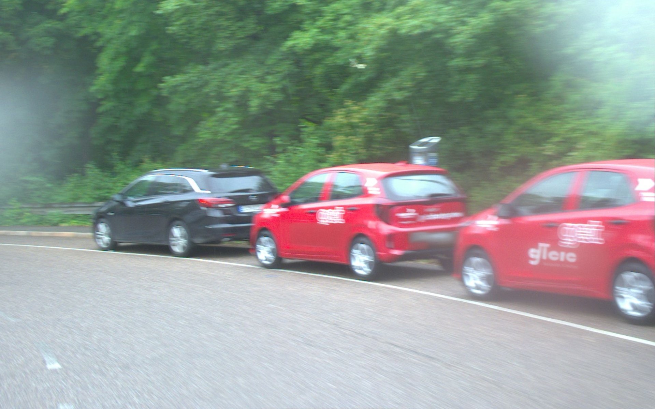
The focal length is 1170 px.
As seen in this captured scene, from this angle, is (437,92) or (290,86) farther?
(290,86)

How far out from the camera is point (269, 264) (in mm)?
17326

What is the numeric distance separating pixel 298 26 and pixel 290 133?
2.30 metres

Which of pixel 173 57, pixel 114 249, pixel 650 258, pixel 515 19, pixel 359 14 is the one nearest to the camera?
pixel 650 258

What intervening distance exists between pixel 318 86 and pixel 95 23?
622 cm

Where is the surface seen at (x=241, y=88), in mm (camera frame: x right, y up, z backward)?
(-1777, 2357, -24850)

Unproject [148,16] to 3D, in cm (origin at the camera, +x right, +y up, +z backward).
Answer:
(-417, 433, -2764)

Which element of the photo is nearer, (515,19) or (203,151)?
(515,19)

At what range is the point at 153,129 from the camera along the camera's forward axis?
106 feet

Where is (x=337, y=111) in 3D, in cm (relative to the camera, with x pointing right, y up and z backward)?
(30, 214, -2839)

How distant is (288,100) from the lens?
2520 centimetres

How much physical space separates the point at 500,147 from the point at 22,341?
1116 centimetres

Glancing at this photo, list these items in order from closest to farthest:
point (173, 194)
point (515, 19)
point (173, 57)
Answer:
point (515, 19) < point (173, 194) < point (173, 57)

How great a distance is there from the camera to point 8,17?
3086 centimetres

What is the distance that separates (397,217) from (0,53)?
63.4 feet

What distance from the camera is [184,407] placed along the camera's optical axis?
773 centimetres

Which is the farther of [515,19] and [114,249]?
[114,249]

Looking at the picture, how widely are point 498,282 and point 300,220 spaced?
4395mm

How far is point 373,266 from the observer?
14929 millimetres

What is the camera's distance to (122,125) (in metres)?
34.0

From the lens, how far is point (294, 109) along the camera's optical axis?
2925cm

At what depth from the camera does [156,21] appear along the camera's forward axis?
90.7 feet

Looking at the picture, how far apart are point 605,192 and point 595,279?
0.83 metres
